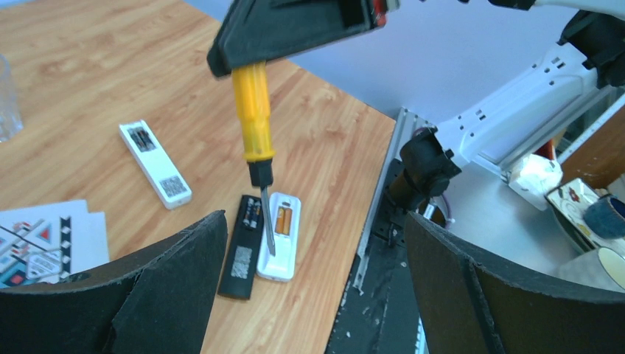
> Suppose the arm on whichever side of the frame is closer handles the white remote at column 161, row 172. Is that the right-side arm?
No.
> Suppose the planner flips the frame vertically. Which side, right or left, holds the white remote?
Left.
